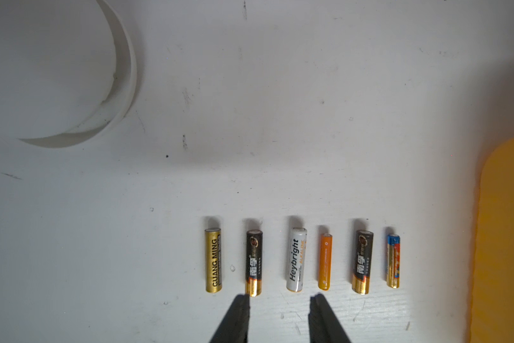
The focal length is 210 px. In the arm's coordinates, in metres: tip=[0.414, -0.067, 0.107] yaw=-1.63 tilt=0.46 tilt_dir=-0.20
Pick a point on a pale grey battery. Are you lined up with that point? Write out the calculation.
Pale grey battery: pixel (297, 232)
Going straight down, the gripper lands at: (274, 241)
Offset right in the picture ≈ 0.019 m
Offset up in the picture ≈ 0.010 m
Picture right, in the arm's axes = (cos(yaw), sin(yaw)) = (cos(-1.63), sin(-1.63)) = (-0.059, -0.998)
Picture up, in the arm's axes = (-sin(yaw), cos(yaw)) = (0.998, -0.059)
Move = offset right × picture right + offset up × picture up = 0.019 × (-0.059, -0.998) + 0.010 × (0.998, -0.059) = (0.009, -0.020) m
New position = tip + move = (0.414, -0.067) + (0.009, -0.020) = (0.423, -0.087) m
Length of the move = √(0.009² + (-0.020)²) = 0.022 m
Lined up (within 0.02 m)? 0.022 ≥ 0.02, so no
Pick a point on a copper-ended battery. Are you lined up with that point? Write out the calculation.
Copper-ended battery: pixel (361, 272)
Going straight down, the gripper lands at: (274, 241)
Offset right in the picture ≈ 0.073 m
Offset up in the picture ≈ -0.022 m
Picture right, in the arm's axes = (cos(yaw), sin(yaw)) = (cos(-1.63), sin(-1.63)) = (-0.059, -0.998)
Picture up, in the arm's axes = (-sin(yaw), cos(yaw)) = (0.998, -0.059)
Move = offset right × picture right + offset up × picture up = 0.073 × (-0.059, -0.998) + (-0.022) × (0.998, -0.059) = (-0.026, -0.072) m
New position = tip + move = (0.414, -0.067) + (-0.026, -0.072) = (0.388, -0.139) m
Length of the move = √((-0.026)² + (-0.072)²) = 0.077 m
Lined up (within 0.02 m)? 0.077 ≥ 0.02, so no
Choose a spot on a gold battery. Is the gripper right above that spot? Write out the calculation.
Gold battery: pixel (212, 233)
Going straight down, the gripper lands at: (274, 241)
Offset right in the picture ≈ -0.051 m
Offset up in the picture ≈ 0.010 m
Picture right, in the arm's axes = (cos(yaw), sin(yaw)) = (cos(-1.63), sin(-1.63)) = (-0.059, -0.998)
Picture up, in the arm's axes = (-sin(yaw), cos(yaw)) = (0.998, -0.059)
Move = offset right × picture right + offset up × picture up = -0.051 × (-0.059, -0.998) + 0.010 × (0.998, -0.059) = (0.013, 0.050) m
New position = tip + move = (0.414, -0.067) + (0.013, 0.050) = (0.427, -0.017) m
Length of the move = √(0.013² + 0.050²) = 0.052 m
Lined up (within 0.02 m)? 0.052 ≥ 0.02, so no
